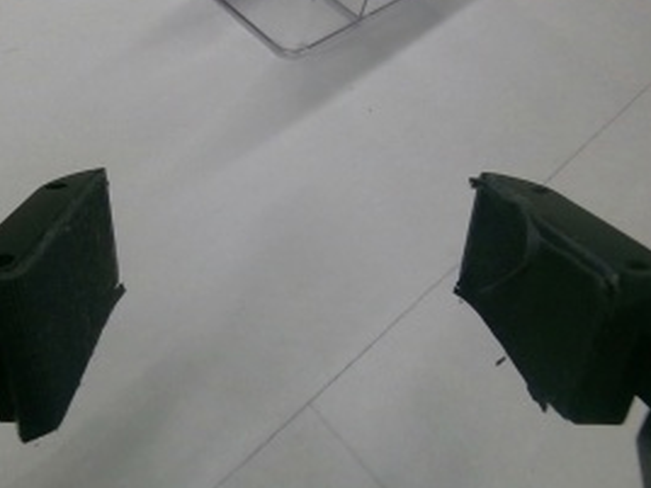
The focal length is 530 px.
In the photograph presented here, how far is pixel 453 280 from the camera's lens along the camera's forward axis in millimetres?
177

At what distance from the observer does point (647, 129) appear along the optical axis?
0.238m

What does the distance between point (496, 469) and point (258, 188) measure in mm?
110

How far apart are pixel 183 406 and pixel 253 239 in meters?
0.057

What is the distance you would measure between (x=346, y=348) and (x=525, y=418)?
0.055 meters

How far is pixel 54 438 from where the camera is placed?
12.3cm

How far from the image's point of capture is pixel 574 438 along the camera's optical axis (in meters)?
0.160

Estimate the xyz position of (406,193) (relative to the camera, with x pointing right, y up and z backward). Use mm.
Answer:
(28, 18, -191)

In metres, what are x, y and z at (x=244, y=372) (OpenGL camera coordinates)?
(-0.023, -0.036, -0.145)

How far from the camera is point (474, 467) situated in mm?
148

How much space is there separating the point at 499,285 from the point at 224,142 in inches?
4.49

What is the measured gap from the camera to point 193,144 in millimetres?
180

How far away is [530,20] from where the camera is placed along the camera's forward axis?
0.261 meters

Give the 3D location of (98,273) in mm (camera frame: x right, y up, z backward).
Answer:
(-43, -6, -94)

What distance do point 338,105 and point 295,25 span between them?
0.044m

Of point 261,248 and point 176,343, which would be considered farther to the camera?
point 261,248

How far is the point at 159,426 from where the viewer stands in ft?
0.431

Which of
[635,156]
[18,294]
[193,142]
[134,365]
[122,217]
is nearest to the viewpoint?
[18,294]

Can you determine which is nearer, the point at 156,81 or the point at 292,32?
the point at 156,81

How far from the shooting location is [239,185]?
0.577ft

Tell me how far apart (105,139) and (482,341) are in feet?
0.456

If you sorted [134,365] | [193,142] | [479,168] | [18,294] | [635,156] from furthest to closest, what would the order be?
[635,156], [479,168], [193,142], [134,365], [18,294]

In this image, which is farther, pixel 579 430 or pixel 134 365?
pixel 579 430
